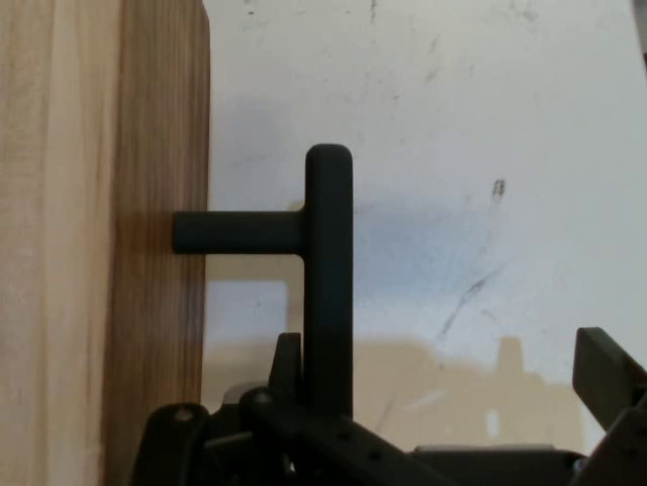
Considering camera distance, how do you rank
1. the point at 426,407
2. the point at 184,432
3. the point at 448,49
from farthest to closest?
the point at 448,49 > the point at 426,407 > the point at 184,432

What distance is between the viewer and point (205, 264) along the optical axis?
25.7 centimetres

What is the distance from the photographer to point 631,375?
5.54 inches

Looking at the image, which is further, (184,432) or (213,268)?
(213,268)

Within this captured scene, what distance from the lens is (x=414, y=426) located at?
24.7 centimetres

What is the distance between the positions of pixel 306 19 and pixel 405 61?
48 millimetres

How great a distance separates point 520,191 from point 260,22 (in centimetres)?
13.5

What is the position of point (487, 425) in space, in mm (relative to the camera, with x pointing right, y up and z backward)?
(66, -74, -247)

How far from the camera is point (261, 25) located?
0.273 metres

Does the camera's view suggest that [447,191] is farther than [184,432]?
Yes

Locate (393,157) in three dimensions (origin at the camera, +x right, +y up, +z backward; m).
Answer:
(0.030, 0.037, -0.263)

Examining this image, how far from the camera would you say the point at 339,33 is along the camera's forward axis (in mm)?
272

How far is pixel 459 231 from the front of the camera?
0.258m

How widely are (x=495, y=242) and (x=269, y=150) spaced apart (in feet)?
0.341

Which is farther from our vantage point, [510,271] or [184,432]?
[510,271]

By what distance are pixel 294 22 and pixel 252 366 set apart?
0.495 ft

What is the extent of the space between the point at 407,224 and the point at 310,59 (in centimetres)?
8.5

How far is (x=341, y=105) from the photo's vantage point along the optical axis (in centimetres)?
26.7

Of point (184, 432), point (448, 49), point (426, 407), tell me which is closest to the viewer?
point (184, 432)

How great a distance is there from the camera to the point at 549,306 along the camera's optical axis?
0.830 feet

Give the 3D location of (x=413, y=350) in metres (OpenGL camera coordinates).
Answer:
(0.037, -0.045, -0.252)

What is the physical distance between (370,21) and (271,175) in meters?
0.082

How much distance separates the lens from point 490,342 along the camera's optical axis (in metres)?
0.251
